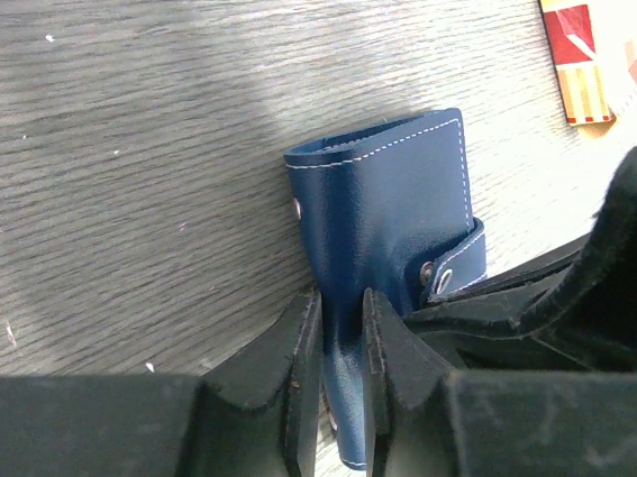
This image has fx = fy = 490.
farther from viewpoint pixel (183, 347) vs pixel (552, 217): Pixel (552, 217).
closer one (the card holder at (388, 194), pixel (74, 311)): Pixel (74, 311).
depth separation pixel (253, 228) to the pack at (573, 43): 7 centimeters.
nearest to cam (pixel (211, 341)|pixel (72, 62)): Pixel (72, 62).
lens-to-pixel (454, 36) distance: 18 centimeters.
